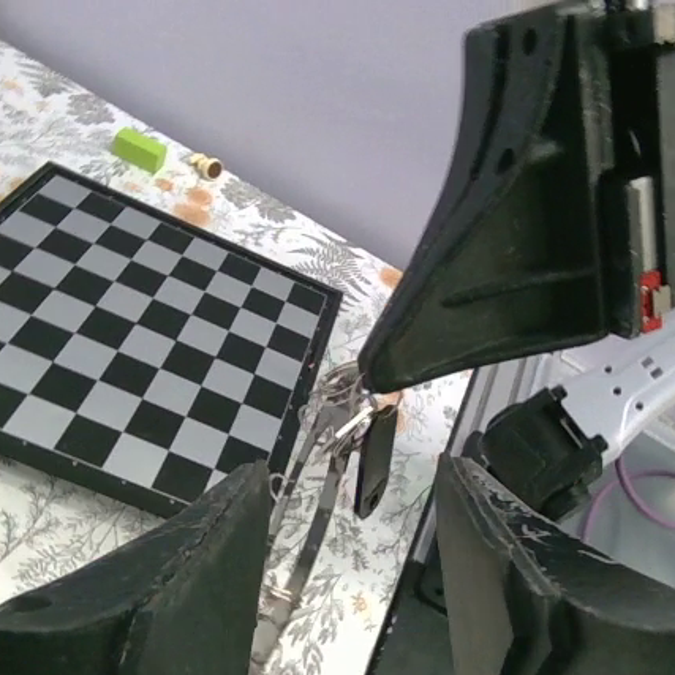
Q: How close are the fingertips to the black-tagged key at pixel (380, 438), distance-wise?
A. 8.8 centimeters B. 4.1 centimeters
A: A.
